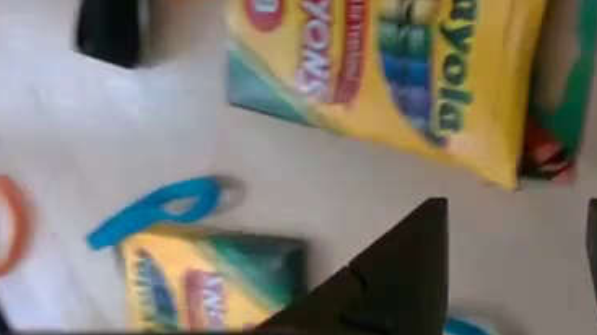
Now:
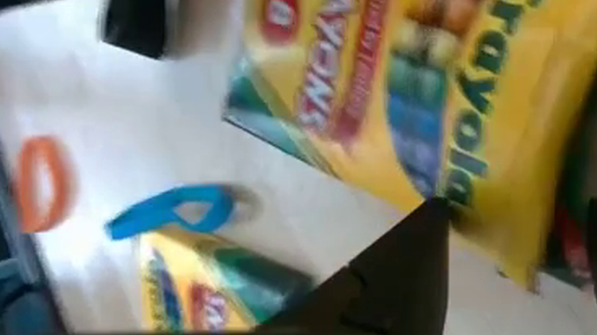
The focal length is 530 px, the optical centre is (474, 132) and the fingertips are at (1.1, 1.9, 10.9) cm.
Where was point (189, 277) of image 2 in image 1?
[183, 266]
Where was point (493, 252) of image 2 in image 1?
[479, 165]
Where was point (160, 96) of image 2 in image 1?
[139, 104]
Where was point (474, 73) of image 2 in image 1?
[452, 24]
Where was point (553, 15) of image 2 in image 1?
out of view
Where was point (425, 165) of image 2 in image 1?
[420, 105]
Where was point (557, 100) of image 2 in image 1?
[521, 33]
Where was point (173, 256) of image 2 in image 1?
[163, 250]
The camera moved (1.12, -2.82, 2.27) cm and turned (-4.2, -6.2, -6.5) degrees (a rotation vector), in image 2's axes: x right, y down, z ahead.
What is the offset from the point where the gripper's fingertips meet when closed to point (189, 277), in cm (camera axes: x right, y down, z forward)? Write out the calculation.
Same point in image 1: (183, 266)
Lens distortion: small
Corrected for the turn = (183, 266) rotated by (4.2, 6.2, 6.5) degrees = (247, 191)
Disparity in y = 191 - 277 = -86 px
Pixels from centre = 191 - 132 = 59 px
Depth = (focal length * move down - pixels from centre * move ahead) / disparity = (530 * (-2.82) - 59 * 2.27) / (-86) = (-1494.6 - 133.93) / (-86) = -1628.53 / (-86) = 18.9 cm
Right of the camera = (x - centre x) * depth / focal length = (189 - 474) * 18.9 / 530 = -10.2 cm
Down from the camera = (y - centre y) * depth / focal length = (277 - 132) * 18.9 / 530 = 5.2 cm
From the fingertips = (right, down, depth) - fingertips = (-10.2, 5.2, 18.9) - (1.1, 1.9, 10.9) = (-11.3, 3.3, 8.0) cm
Between the fingers? no
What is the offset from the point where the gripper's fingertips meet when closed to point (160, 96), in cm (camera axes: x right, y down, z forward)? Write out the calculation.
Same point in image 1: (139, 104)
Lens distortion: small
Corrected for the turn = (139, 104) rotated by (4.2, 6.2, 6.5) degrees = (219, 35)
Disparity in y = 35 - 96 = -61 px
Pixels from centre = 35 - 132 = -97 px
Depth = (focal length * move down - pixels from centre * move ahead) / disparity = (530 * (-2.82) - (-97) * 2.27) / (-61) = (-1494.6 - (-220.19)) / (-61) = -1274.41 / (-61) = 20.9 cm
Right of the camera = (x - centre x) * depth / focal length = (160 - 474) * 20.9 / 530 = -12.4 cm
Down from the camera = (y - centre y) * depth / focal length = (96 - 132) * 20.9 / 530 = -1.4 cm
From the fingertips = (right, down, depth) - fingertips = (-12.4, -1.4, 20.9) - (1.1, 1.9, 10.9) = (-13.5, -3.3, 10.0) cm
Between the fingers? no
